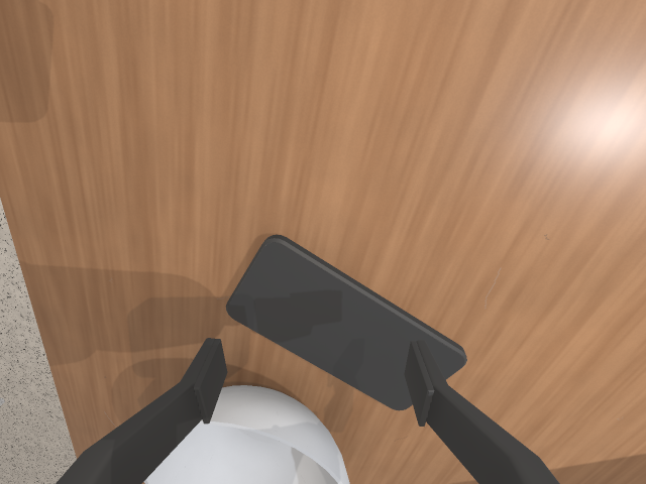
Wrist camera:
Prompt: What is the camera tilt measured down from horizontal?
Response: around 64°

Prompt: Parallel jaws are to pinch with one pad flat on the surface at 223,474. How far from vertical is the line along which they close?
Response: around 55°

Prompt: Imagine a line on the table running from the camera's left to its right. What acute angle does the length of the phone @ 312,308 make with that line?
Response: around 32°

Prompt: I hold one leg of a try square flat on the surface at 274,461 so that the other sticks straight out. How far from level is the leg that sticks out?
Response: around 54°

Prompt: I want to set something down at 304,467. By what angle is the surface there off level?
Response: around 43°

